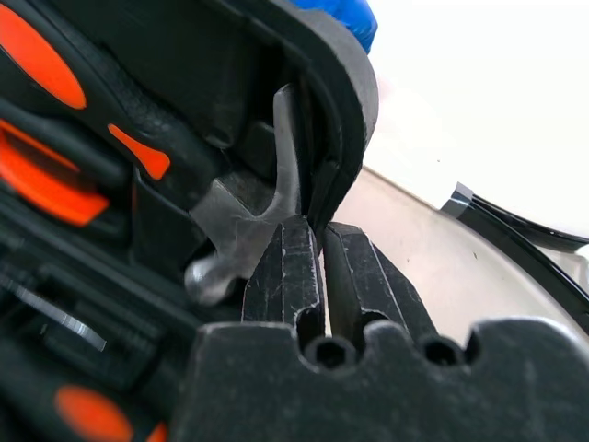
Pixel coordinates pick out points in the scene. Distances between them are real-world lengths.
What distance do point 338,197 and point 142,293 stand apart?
12.5 centimetres

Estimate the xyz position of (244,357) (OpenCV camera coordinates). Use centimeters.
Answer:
(-0.7, 2.2, 5.8)

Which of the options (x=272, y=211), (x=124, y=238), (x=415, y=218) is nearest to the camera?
(x=272, y=211)

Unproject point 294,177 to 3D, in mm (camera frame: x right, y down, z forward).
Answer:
(1, -13, 109)

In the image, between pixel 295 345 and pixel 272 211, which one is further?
pixel 272 211

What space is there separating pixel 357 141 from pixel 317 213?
26 millimetres

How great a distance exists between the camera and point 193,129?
0.407 feet

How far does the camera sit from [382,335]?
0.206ft

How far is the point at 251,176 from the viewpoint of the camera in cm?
12.8

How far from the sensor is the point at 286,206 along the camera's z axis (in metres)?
0.12

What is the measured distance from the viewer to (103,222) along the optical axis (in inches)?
6.84

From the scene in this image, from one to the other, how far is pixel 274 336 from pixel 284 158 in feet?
0.20

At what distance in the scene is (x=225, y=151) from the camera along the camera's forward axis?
0.13 meters

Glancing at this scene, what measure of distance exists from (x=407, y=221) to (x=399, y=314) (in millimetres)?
180

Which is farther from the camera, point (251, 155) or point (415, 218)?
point (415, 218)

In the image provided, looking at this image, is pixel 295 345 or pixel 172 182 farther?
pixel 172 182

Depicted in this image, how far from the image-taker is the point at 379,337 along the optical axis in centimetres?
6.2

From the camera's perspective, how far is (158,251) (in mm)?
174

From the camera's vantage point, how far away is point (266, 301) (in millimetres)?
70

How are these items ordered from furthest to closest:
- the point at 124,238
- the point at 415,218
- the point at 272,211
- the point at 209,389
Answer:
the point at 415,218 > the point at 124,238 > the point at 272,211 > the point at 209,389

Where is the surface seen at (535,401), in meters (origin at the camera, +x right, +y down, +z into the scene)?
(0.035, 0.026, 0.051)

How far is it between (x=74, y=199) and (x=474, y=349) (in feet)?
0.57
